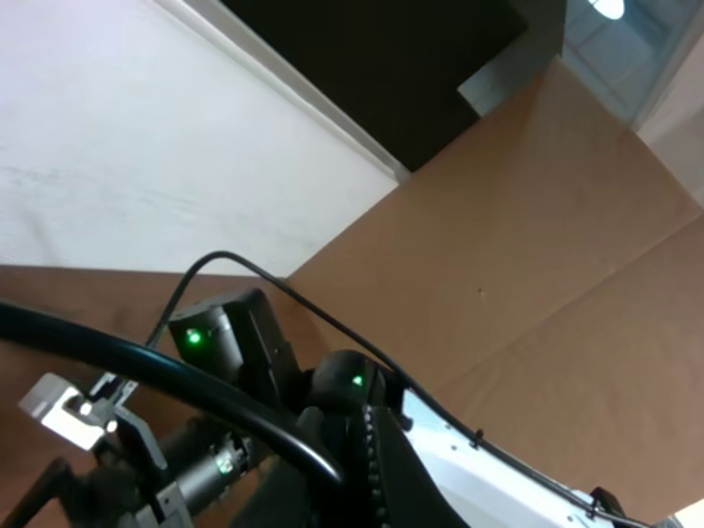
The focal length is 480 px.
Prompt: Give me the range from the camera to the spot at pixel (47, 398). (in mm)
Response: Approx. 264 millimetres

Prompt: Give me the range from the camera to the spot at pixel (231, 159). (in mm)
Response: Approx. 633 millimetres

Prompt: Give me the range from the camera to the spot at pixel (134, 182). (in mm)
Response: Approx. 555 millimetres

Prompt: Give me the range from the camera to the spot at pixel (688, 113). (in mm)
Response: Approx. 2738 millimetres

Prompt: Give me the range from the camera to the spot at pixel (603, 332). (in mm)
Response: Approx. 904 millimetres

Prompt: Give me the range from the camera to the spot at pixel (558, 283). (in mm)
Response: Approx. 937 millimetres

Prompt: i need the depth for the spot at pixel (379, 280)
(in mm)
Response: Approx. 1087 millimetres

